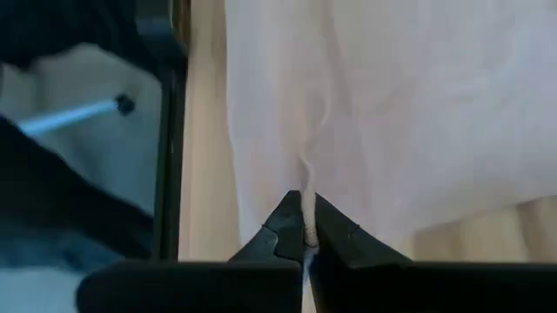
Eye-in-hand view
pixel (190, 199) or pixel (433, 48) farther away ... pixel (433, 48)
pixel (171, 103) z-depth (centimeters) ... 24.1
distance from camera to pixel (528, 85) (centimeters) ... 26.0
